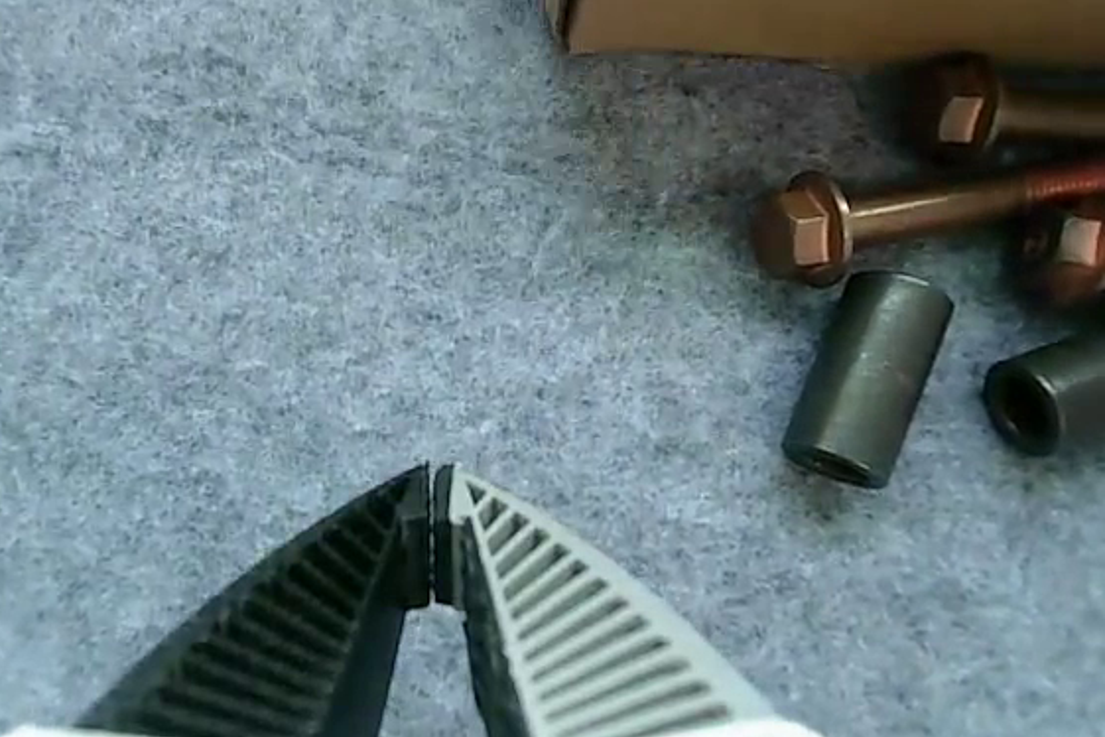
Next, the distance between the bolt located at (918, 207) and the sleeve located at (867, 377). Answer in inches. Answer: 1.3
Work out how long the sleeve located at (867, 377) is. Answer in inches. Answer: 1.3
